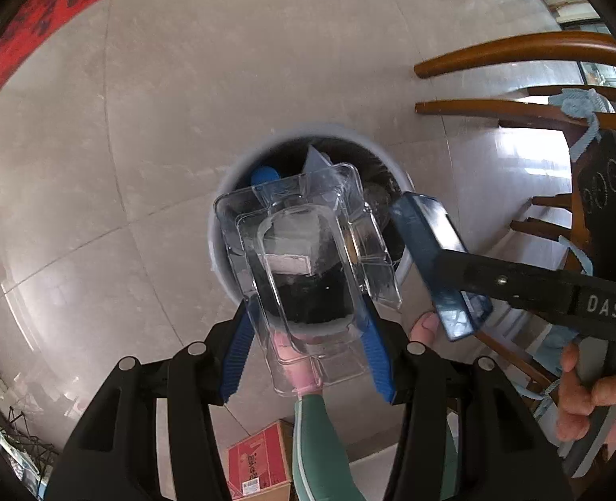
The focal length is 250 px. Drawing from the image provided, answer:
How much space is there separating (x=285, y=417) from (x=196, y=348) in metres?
0.659

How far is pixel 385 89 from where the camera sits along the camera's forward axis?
431 millimetres

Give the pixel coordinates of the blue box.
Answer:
(419, 236)

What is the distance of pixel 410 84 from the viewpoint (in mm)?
438

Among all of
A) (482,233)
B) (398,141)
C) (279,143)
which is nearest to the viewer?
(279,143)

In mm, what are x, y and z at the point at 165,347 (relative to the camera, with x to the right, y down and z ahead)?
(-320, 220, 459)

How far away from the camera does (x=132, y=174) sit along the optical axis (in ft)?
1.198

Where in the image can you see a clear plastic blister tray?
(306, 258)

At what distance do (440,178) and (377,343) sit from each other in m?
0.559

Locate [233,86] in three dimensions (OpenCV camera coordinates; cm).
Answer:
(-13.9, -30.3, 36.8)

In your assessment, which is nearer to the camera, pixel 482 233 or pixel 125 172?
pixel 125 172

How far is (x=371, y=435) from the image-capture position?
714mm

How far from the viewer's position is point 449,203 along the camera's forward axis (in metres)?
0.539

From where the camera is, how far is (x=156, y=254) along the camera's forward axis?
0.412m

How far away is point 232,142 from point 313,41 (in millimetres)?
279

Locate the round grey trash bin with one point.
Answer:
[219, 244]

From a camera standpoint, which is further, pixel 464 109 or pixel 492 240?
pixel 492 240

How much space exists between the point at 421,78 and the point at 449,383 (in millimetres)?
631

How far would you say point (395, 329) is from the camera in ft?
0.305

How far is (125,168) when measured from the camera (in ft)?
1.177
